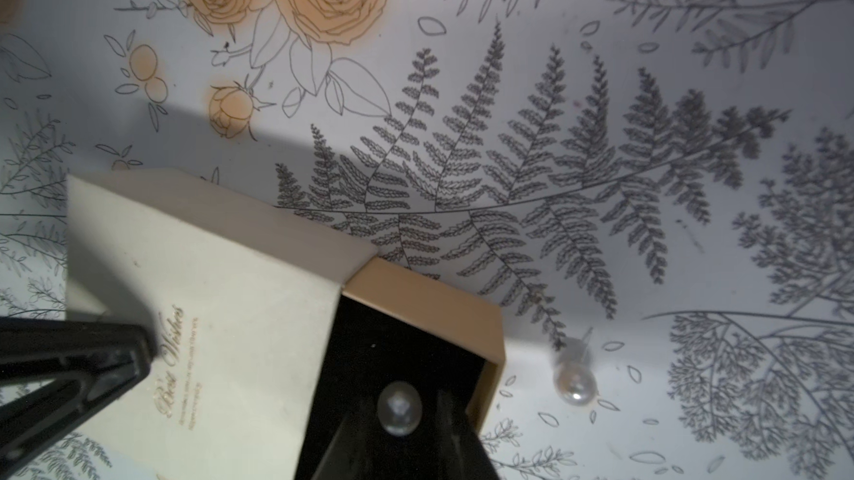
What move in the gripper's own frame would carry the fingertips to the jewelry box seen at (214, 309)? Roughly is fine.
0.06 m to the left / 0.02 m up / 0.01 m forward
